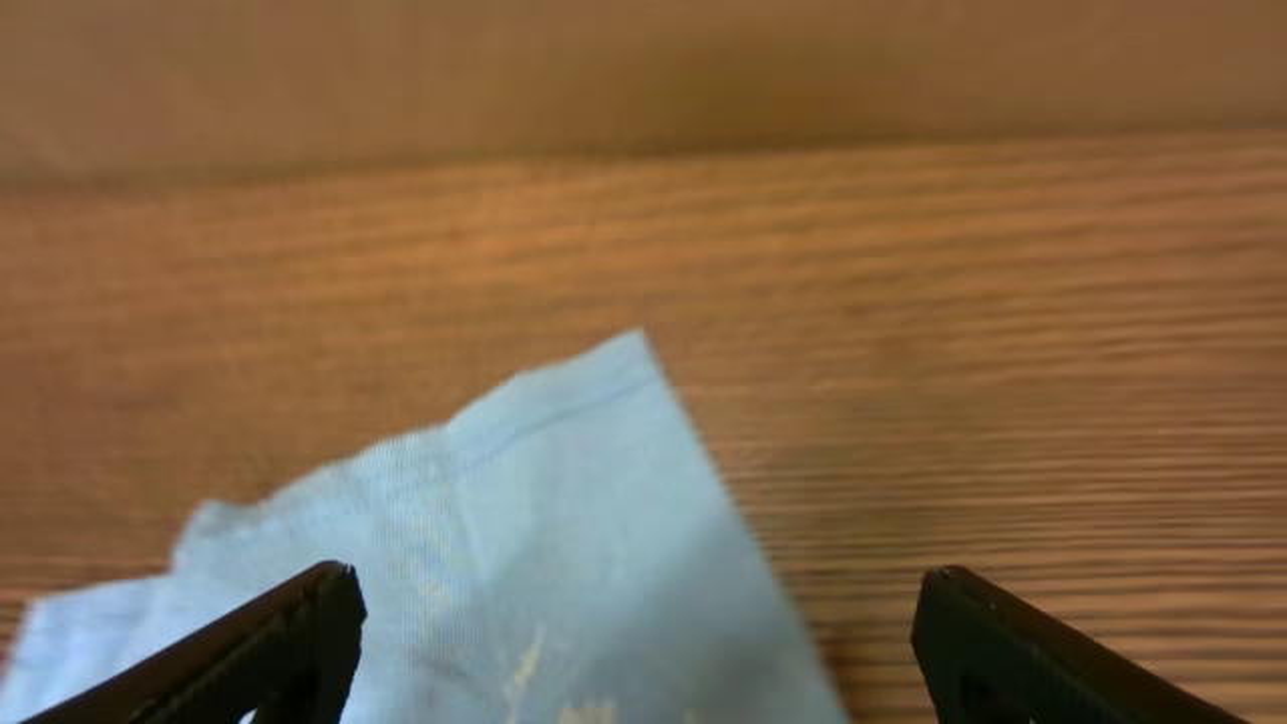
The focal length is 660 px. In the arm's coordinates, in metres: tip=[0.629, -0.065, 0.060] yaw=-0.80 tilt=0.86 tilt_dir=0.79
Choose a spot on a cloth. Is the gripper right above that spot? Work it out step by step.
Cloth: at (578, 604)
Going straight down, the gripper lands at: (642, 621)
Offset right in the image ≈ -0.015 m
Offset up in the image ≈ 0.003 m
Image right, in the arm's axes = (cos(yaw), sin(yaw)) = (cos(-0.80), sin(-0.80)) = (0.697, -0.717)
Image up, in the arm's axes = (-sin(yaw), cos(yaw)) = (0.717, 0.697)
Move = offset right · image right + offset up · image up = -0.015 · (0.697, -0.717) + 0.003 · (0.717, 0.697) = (-0.008, 0.013) m
New position = tip + move = (0.629, -0.065) + (-0.008, 0.013) = (0.621, -0.052) m
Length of the move = √((-0.008)² + 0.013²) = 0.015 m
Lined up (within 0.02 m)? 0.015 < 0.02, so yes
